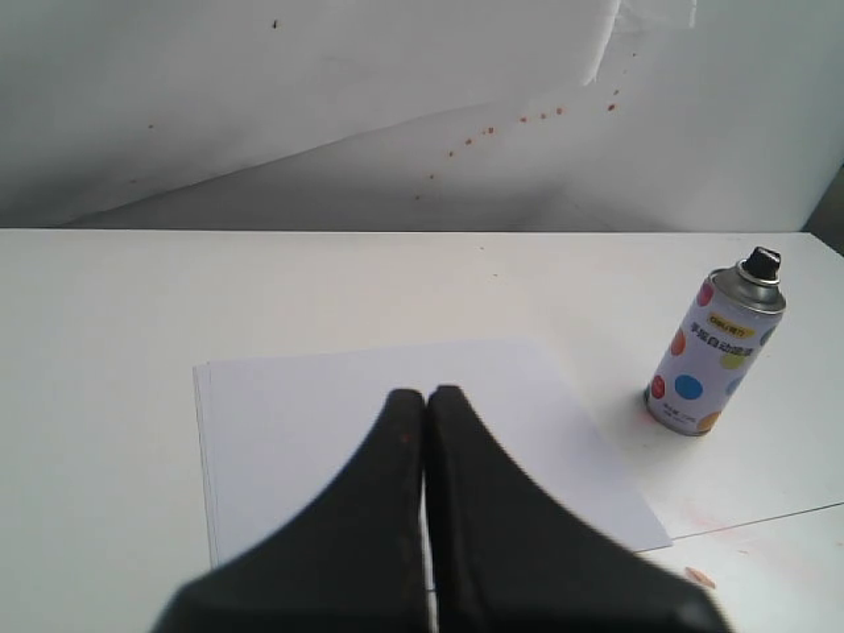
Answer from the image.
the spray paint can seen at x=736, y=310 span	16 centimeters
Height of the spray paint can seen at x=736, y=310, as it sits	16 centimeters
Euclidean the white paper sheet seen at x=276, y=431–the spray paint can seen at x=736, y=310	35 centimeters
